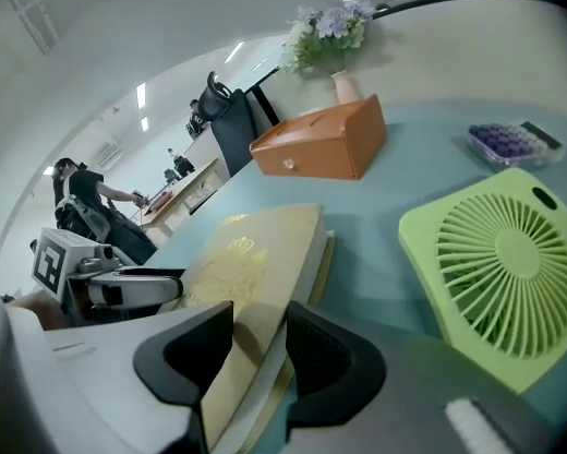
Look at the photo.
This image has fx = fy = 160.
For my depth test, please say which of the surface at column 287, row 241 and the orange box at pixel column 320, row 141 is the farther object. the orange box at pixel column 320, row 141
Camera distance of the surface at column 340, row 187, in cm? 22.8 cm
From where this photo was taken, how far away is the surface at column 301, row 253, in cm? 12.2 cm
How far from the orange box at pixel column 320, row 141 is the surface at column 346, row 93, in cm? 33.5 cm
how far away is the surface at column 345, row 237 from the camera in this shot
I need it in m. 0.170 m
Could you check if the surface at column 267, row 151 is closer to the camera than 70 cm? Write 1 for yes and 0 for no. 1
